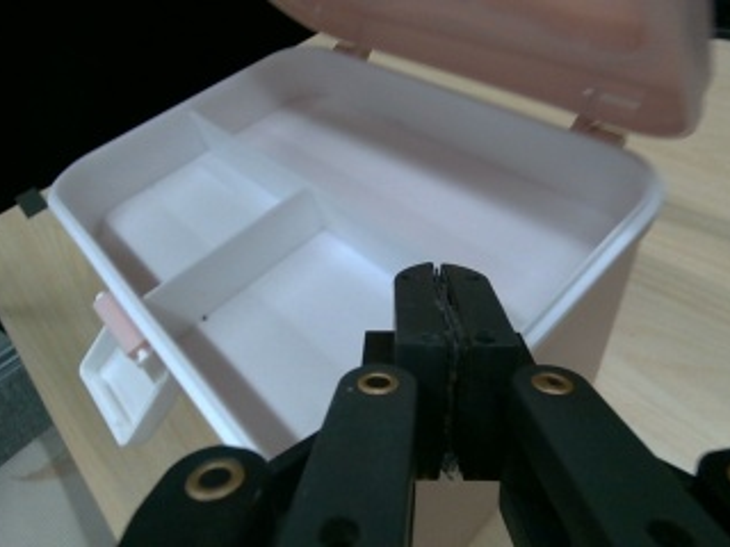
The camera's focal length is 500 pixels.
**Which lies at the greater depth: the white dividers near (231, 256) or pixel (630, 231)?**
white dividers near (231, 256)

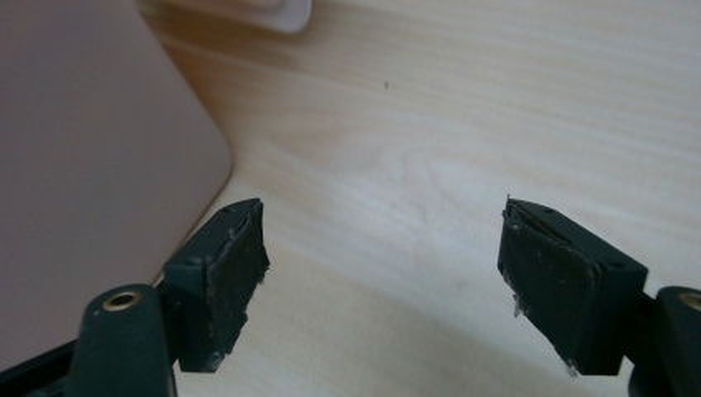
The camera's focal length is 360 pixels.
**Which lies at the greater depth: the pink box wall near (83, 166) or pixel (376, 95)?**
pixel (376, 95)

